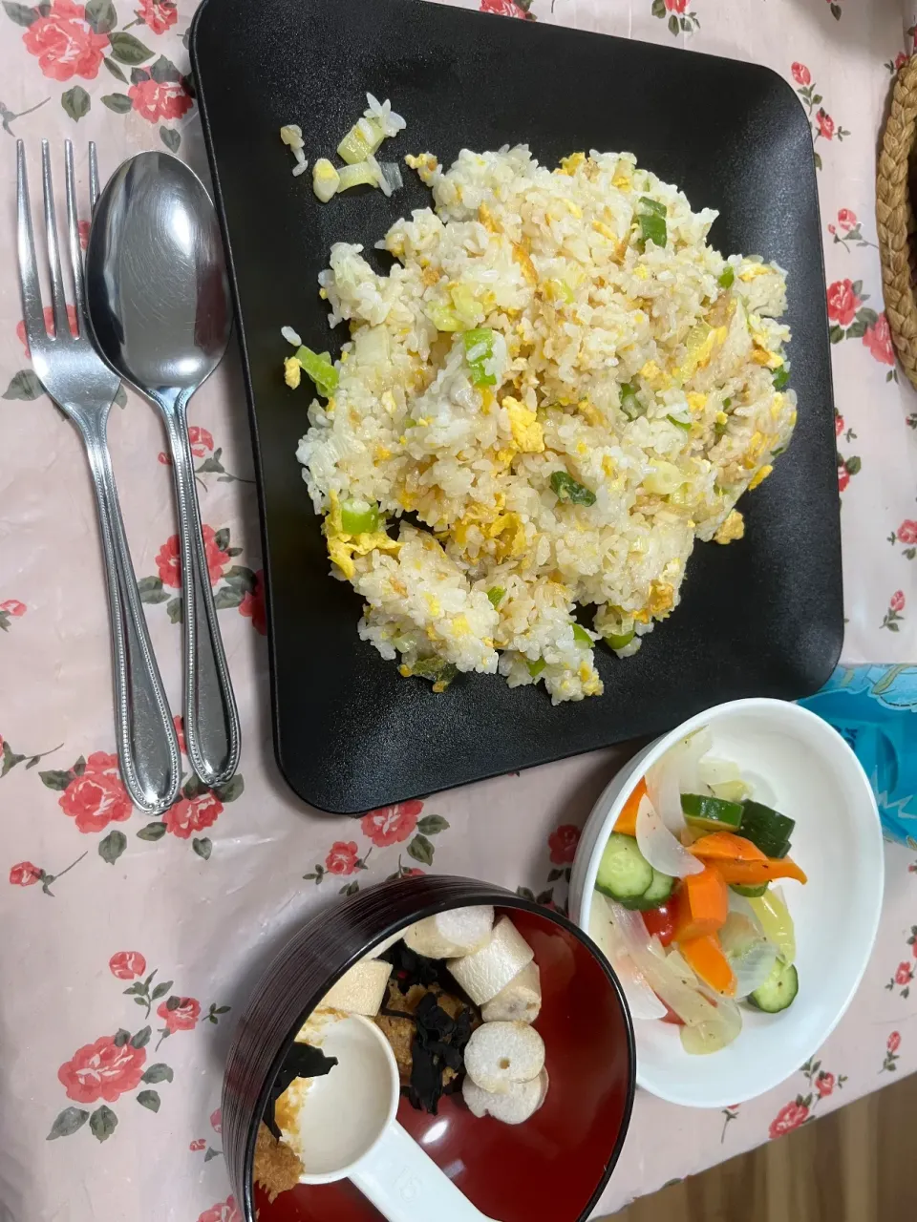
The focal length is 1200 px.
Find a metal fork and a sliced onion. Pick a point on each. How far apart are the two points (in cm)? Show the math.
Metal fork: pixel (90, 419), depth ≈ 32.2 cm
Sliced onion: pixel (624, 957), depth ≈ 37.4 cm
Gap across the image ≈ 21.9 cm
Depth gap = 37.4 - 32.2 = 5.2 cm
Straight-line distance = √(gap across the image² + depth gap²) = √(21.9² + 5.2²) = 22.5 cm
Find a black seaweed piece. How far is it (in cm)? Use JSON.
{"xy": [296, 1069], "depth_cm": 32.0}
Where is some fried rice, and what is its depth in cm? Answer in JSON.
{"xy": [542, 414], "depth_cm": 34.4}
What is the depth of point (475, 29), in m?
0.342
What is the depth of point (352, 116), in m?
0.330
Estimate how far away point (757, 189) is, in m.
0.388
